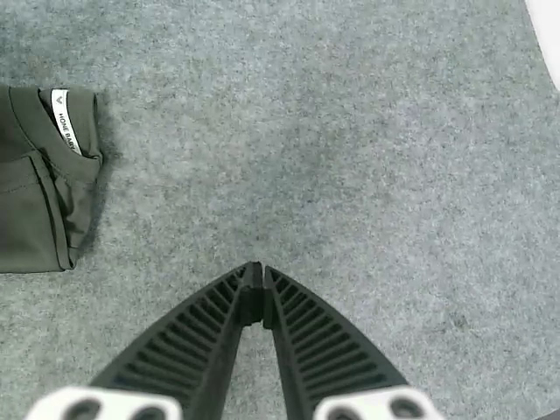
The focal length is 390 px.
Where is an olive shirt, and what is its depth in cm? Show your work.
Location: (39, 184)
Edges: (51, 89), (51, 271)
Size in the image = 271 - 89 = 182 px
Real size ≈ 13.2 cm
Depth = focal length · real size / size in the image = 390 · 13.2 / 182 = 28.3 cm
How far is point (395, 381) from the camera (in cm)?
8.2
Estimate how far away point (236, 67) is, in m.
0.342
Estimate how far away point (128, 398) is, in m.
0.073
